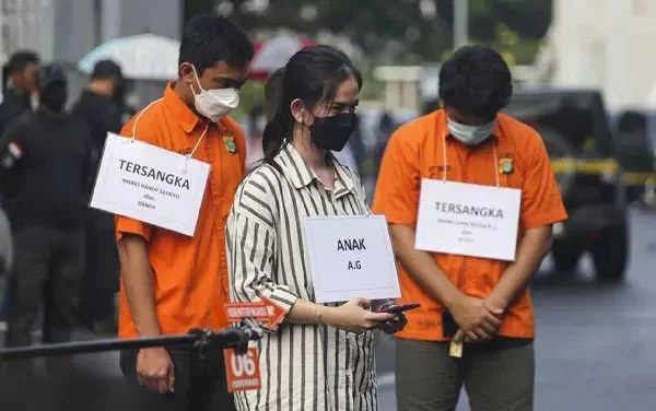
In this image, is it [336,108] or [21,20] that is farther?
[21,20]

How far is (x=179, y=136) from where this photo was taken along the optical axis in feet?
18.7

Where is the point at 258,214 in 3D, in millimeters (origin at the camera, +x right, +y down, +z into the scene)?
(-187, 25, 4992)

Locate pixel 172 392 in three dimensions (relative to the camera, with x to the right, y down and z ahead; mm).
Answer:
(-459, 553, 5477)

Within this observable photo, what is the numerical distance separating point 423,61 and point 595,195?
51.8 meters

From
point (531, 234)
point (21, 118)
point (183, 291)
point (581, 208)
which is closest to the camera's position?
point (183, 291)

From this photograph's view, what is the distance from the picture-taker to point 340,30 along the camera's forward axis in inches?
2073

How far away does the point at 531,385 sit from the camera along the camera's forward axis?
21.2 feet

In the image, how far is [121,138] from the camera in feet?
18.6

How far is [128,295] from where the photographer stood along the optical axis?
18.0 ft

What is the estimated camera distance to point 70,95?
17703mm

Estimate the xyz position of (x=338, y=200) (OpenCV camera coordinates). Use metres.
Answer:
(0.03, -0.01, 5.14)

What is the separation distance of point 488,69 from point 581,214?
12639 mm

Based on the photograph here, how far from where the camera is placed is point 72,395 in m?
5.26

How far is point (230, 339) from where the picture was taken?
15.0ft

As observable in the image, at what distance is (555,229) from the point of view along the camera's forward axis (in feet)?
61.5

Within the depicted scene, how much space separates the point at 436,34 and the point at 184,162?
58855 mm

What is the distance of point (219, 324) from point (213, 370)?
0.57 feet

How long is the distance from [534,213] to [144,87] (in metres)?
10.4

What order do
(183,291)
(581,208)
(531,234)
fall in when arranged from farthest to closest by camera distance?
(581,208)
(531,234)
(183,291)

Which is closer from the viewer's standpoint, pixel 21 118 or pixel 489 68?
pixel 489 68

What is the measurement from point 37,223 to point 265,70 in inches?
492

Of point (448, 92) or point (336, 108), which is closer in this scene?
point (336, 108)
